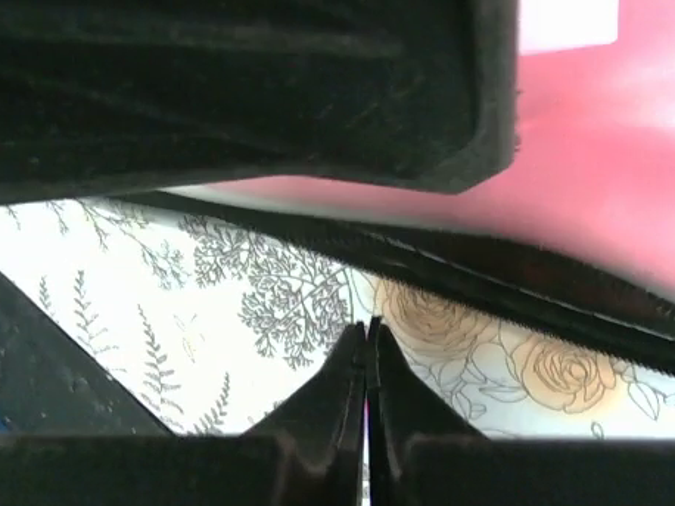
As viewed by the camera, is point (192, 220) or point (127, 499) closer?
point (127, 499)

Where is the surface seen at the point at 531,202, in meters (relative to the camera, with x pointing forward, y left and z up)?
(0.141, -0.048, 0.012)

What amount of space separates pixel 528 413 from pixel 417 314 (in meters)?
0.043

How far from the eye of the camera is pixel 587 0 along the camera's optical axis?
0.120 meters

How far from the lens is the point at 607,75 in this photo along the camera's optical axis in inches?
4.91

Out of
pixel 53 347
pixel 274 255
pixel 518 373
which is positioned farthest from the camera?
pixel 53 347

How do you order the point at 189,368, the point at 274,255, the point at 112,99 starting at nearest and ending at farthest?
the point at 112,99
the point at 274,255
the point at 189,368

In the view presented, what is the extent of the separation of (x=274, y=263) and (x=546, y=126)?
0.317 ft

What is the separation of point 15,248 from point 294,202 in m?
0.134

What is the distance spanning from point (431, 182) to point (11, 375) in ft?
0.803

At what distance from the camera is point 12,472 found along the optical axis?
34mm

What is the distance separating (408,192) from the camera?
0.156 meters

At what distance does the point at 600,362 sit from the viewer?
0.156 meters

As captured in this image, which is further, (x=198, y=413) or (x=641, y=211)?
(x=198, y=413)

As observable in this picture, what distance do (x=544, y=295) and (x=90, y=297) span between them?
16.7cm

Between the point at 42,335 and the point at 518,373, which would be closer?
the point at 518,373

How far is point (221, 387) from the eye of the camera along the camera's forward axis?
209 mm

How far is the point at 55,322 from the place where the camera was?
239mm

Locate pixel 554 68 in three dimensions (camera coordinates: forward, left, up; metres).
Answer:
(0.128, -0.049, 0.042)

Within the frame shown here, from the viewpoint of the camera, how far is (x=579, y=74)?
127mm

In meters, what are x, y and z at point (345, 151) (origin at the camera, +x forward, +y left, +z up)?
(0.067, -0.001, 0.012)

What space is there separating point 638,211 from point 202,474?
127 mm

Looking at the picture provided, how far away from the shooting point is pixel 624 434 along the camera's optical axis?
0.512 feet
